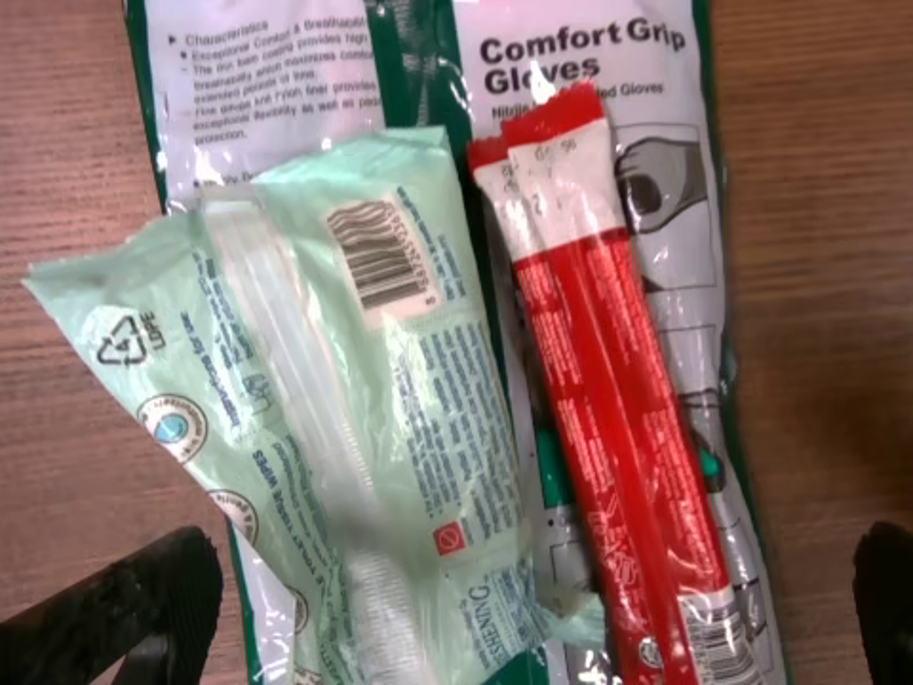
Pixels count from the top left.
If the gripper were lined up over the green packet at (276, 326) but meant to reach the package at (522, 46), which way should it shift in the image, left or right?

right

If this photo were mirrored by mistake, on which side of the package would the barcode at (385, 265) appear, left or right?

right

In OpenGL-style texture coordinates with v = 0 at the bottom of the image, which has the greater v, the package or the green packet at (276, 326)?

the package

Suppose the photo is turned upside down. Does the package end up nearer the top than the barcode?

no

